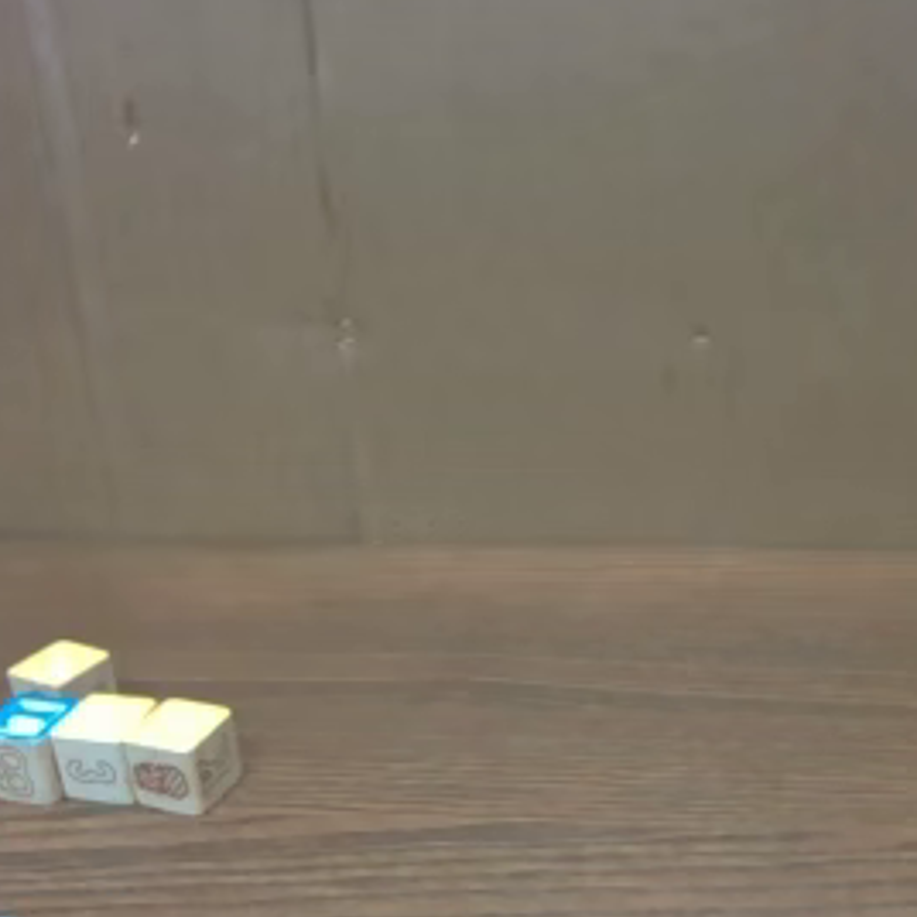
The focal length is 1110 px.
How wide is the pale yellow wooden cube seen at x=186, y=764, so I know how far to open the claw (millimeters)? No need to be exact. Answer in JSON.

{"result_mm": 38}

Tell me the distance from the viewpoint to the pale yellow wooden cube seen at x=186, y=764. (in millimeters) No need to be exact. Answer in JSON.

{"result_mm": 410}

